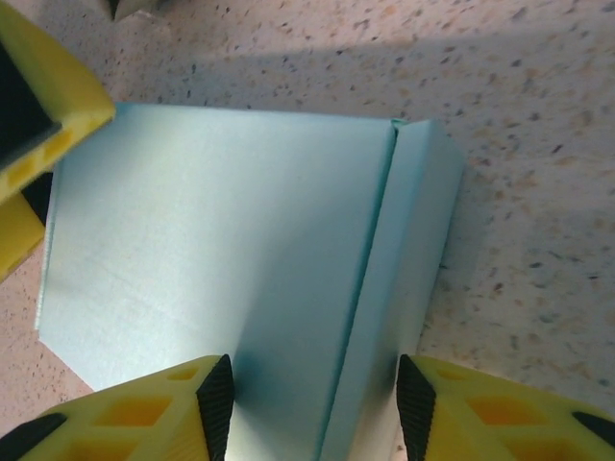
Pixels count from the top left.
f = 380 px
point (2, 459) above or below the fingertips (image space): below
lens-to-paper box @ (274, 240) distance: 9 centimetres
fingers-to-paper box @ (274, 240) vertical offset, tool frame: 3 centimetres up
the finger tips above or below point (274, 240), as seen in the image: below
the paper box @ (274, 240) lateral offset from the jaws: 1 centimetre to the left
